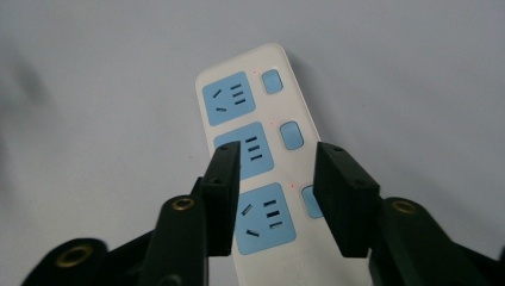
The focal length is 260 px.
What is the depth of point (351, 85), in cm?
19.0
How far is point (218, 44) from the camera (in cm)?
23.5
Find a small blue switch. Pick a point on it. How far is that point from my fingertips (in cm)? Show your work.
Where the fingertips would meet: pixel (272, 158), depth ≈ 11.2 cm
Small blue switch: pixel (290, 130), depth ≈ 16.1 cm
Forward = object depth − fingertip depth = 16.1 − 11.2 = 4.9 cm
Right of the fingertips ≈ 1.5 cm
Down from the fingertips ≈ -1.4 cm
Straight-line distance = √(forward² + right² + down²) = √(4.9² + 1.5² + (-1.4)²) = 5.3 cm
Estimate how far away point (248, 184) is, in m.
0.16
